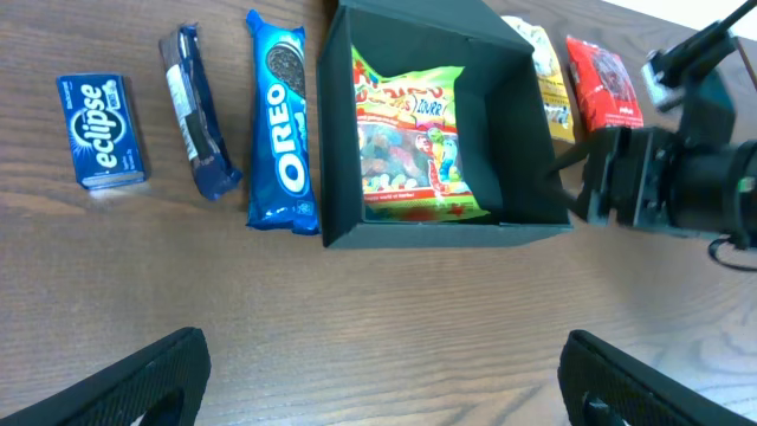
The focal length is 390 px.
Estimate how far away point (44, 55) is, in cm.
27.8
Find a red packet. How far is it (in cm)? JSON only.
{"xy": [606, 94], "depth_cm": 49.6}
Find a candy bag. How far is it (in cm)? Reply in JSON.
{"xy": [416, 191], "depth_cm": 34.2}
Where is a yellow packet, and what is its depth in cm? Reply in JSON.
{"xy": [556, 98], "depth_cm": 46.1}
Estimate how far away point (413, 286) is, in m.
0.343
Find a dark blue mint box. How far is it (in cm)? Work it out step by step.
Pixel: (109, 166)
Edges: (90, 75), (113, 186)
Apparent size = √((113 - 90)² + (186 - 75)²) = 113 px
Actual size ≈ 7.9 cm
Depth = focal length × actual size / apparent size = 390 × 7.9 / 113 = 27.3 cm
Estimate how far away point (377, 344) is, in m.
0.315
